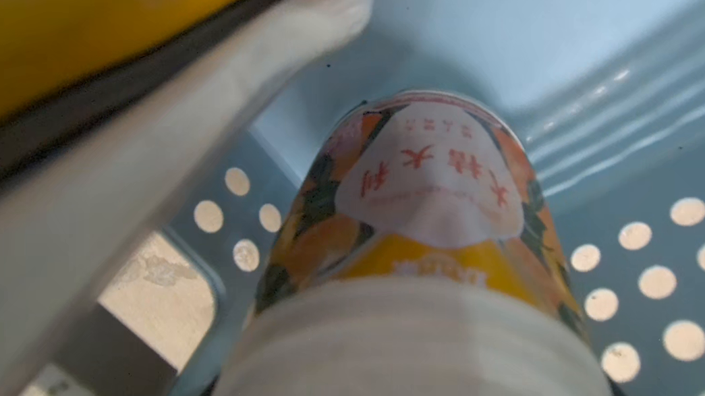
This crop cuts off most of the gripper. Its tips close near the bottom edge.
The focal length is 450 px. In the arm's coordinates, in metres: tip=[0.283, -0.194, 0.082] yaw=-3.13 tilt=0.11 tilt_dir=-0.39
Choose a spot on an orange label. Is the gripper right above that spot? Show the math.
Orange label: pixel (419, 228)
Spot straight below the gripper: (437, 204)
Offset right in the image: about 0.001 m
Offset up in the image: about 0.043 m (as if seen from straight overhead; perspective puts the point's pixel below the landing spot)
Image right, in the arm's axes = (cos(yaw), sin(yaw)) = (cos(-3.13), sin(-3.13)) = (-1.000, -0.012)
Image up, in the arm's axes = (-sin(yaw), cos(yaw)) = (0.012, -1.000)
Move = offset right * image right + offset up * image up = 0.001 * (-1.000, -0.012) + 0.043 * (0.012, -1.000) = (0.000, -0.043) m
New position = tip + move = (0.283, -0.194) + (0.000, -0.043) = (0.283, -0.237) m
Distance to move = sqrt(0.000^2 + (-0.043)^2) = 0.043 m
Lined up (within 0.02 m)? 0.043 >= 0.02, so no
